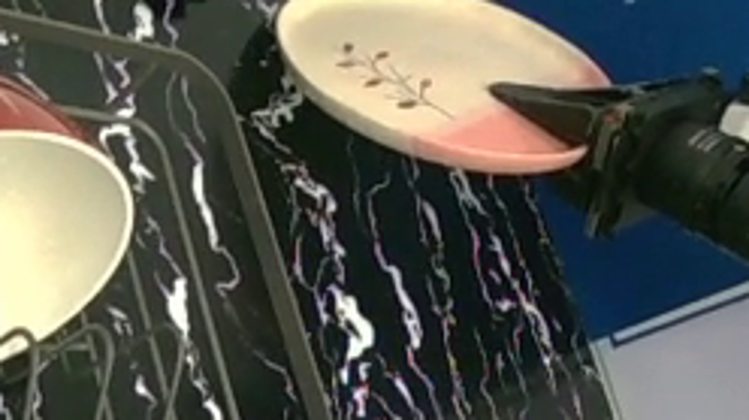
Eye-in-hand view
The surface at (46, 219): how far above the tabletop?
Its height is 10.3 centimetres.
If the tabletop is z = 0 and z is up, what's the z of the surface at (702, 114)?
It's 18.4 centimetres up.
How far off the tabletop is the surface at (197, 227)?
It's 0.0 centimetres up.
